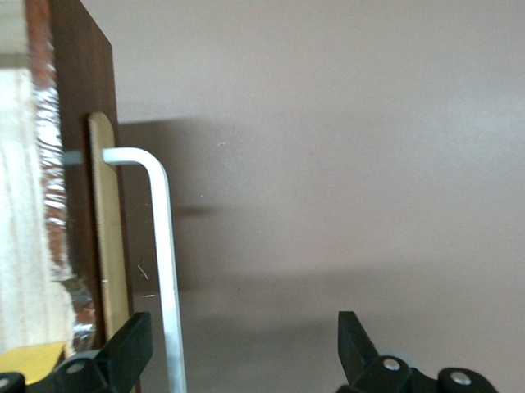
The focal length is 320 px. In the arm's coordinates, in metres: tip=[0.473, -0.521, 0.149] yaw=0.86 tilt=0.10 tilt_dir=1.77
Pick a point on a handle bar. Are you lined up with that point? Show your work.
Handle bar: at (164, 270)
Going straight down, the gripper lands at: (245, 259)
Error right in the image: about -0.037 m
Error up in the image: about 0.030 m, ignoring height (the point only appears below the landing spot because of the viewpoint)
Image right, in the arm's axes = (cos(yaw), sin(yaw)) = (cos(0.86), sin(0.86)) = (0.652, 0.758)
Image up, in the arm's axes = (-sin(yaw), cos(yaw)) = (-0.758, 0.652)
Move = error right * image right + error up * image up = -0.037 * (0.652, 0.758) + 0.030 * (-0.758, 0.652) = (-0.047, -0.008) m
New position = tip + move = (0.473, -0.521) + (-0.047, -0.008) = (0.426, -0.529) m
Distance to move = sqrt((-0.047)^2 + (-0.008)^2) = 0.048 m
Lined up (within 0.02 m)? 0.048 >= 0.02, so no
